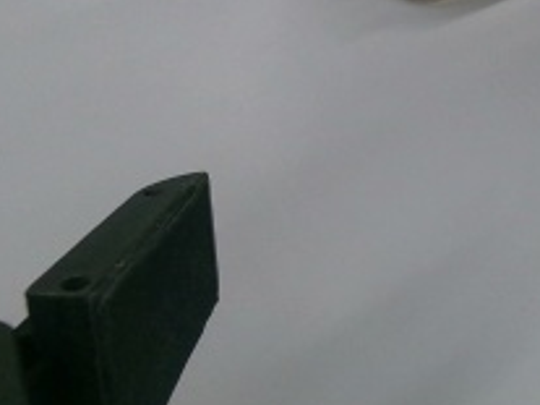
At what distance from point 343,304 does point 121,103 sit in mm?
144

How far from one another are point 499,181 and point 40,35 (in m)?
0.24

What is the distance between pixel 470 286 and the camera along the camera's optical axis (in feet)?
0.62

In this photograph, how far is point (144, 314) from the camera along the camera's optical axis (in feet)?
0.26

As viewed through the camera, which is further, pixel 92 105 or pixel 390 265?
pixel 92 105

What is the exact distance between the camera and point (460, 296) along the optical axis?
189mm

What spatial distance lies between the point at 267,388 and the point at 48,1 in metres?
0.26

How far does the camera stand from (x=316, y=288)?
0.652 ft

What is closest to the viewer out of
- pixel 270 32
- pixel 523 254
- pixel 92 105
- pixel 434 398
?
pixel 434 398

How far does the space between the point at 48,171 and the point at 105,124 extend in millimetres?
31

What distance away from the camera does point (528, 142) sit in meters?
0.23

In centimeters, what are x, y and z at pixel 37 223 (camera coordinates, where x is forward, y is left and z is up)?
(23.4, 8.6, -0.7)

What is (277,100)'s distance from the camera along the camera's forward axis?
0.858 ft

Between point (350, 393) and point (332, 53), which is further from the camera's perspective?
point (332, 53)

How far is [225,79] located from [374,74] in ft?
0.23

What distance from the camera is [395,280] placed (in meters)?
0.20

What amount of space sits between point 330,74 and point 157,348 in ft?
0.68

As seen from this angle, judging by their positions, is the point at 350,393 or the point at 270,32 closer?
the point at 350,393

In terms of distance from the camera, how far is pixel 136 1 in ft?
1.07

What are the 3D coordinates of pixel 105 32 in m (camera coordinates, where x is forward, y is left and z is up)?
(0.308, 0.083, 0.088)

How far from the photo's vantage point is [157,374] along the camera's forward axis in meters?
0.08

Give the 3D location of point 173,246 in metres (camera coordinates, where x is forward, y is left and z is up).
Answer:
(0.085, 0.013, -0.006)

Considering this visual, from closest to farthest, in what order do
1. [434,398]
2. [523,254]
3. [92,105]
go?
[434,398] → [523,254] → [92,105]
